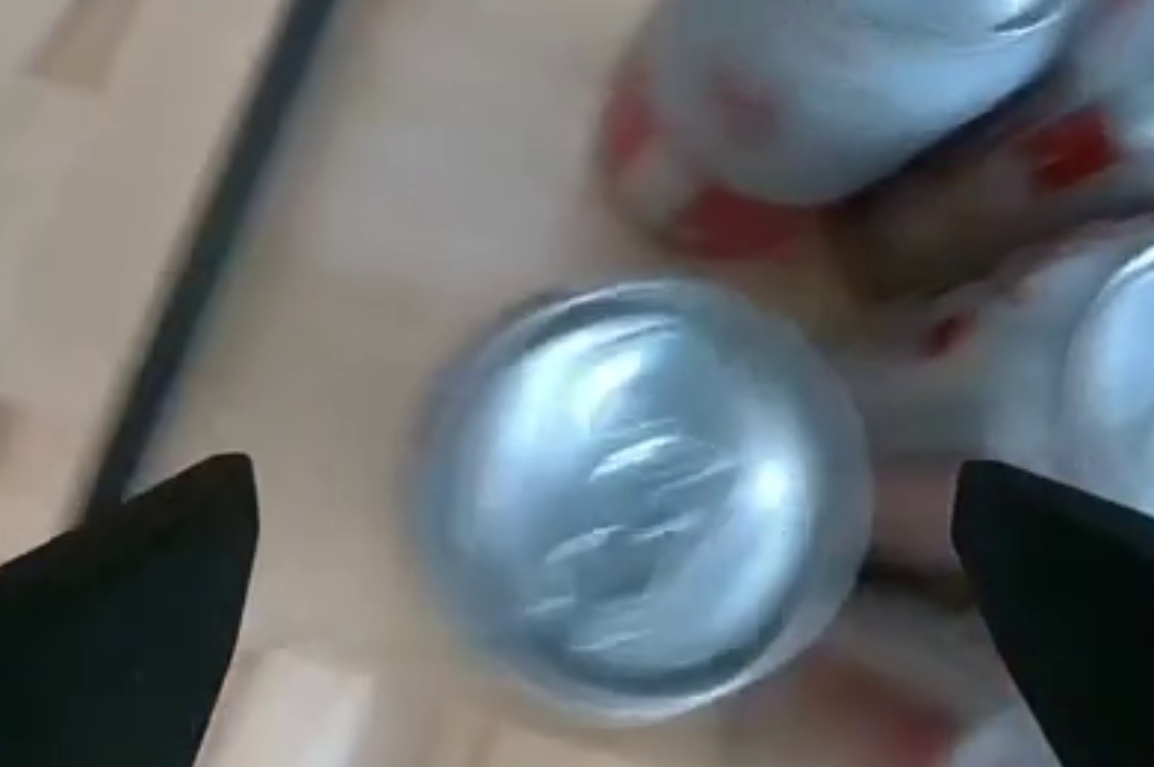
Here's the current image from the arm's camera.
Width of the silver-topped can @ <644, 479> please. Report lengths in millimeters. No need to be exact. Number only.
61
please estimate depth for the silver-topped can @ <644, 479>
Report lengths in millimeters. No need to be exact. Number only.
126
